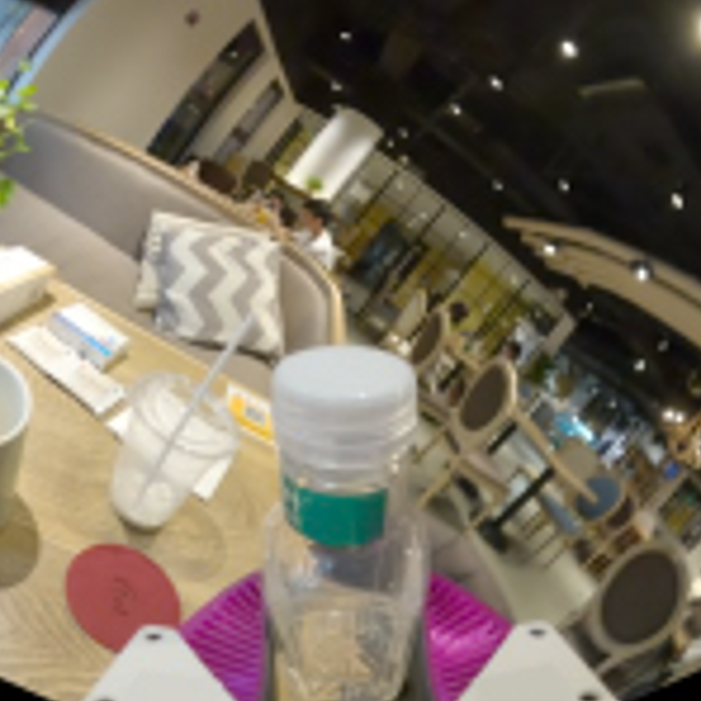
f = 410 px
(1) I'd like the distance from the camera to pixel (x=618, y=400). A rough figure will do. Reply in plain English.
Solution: The camera is 567 centimetres from pixel (x=618, y=400).
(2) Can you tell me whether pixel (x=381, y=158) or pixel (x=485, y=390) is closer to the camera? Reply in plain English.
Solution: Pixel (x=485, y=390), it seems.
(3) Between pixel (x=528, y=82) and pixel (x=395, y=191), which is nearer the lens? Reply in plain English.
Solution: The nearer one is pixel (x=528, y=82).
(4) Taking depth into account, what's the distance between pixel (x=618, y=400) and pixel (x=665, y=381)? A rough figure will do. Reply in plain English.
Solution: About 103 centimetres, straight-line.
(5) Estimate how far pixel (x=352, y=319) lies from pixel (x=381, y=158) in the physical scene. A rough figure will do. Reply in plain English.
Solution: ~257 centimetres
